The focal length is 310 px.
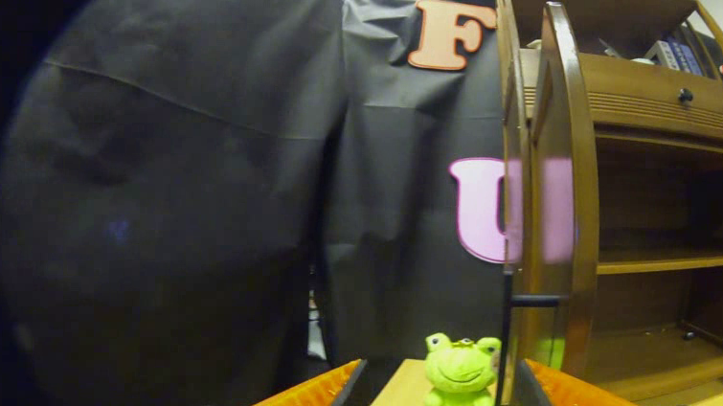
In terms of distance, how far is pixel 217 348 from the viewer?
0.370m

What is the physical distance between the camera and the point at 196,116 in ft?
1.186

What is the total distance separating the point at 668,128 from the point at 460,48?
26.81 inches

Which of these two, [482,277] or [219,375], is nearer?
[219,375]

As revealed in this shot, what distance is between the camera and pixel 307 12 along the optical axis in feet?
1.922

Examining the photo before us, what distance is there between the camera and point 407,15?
2.611 ft

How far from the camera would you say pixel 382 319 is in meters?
0.724

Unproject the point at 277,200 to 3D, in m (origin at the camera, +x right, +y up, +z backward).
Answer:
(-0.141, 0.006, -0.498)

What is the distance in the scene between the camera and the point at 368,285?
68.3cm

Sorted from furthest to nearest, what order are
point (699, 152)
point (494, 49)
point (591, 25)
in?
point (494, 49)
point (591, 25)
point (699, 152)

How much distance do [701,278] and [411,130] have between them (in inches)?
36.40

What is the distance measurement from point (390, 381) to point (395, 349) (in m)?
0.110

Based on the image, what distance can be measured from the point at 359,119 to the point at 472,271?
0.527 meters

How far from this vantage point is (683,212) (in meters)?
0.452

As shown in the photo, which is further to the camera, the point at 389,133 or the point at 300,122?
the point at 389,133

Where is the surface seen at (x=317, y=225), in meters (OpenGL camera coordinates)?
(-0.094, -0.052, -0.639)

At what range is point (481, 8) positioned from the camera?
2.582 feet

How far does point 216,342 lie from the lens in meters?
0.370

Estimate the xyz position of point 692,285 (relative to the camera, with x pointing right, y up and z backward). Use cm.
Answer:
(87.5, -24.5, -42.6)

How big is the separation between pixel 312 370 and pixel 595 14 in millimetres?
1275

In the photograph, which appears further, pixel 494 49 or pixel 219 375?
pixel 494 49

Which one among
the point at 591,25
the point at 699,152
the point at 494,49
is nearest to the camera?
the point at 699,152

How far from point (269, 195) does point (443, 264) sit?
497mm
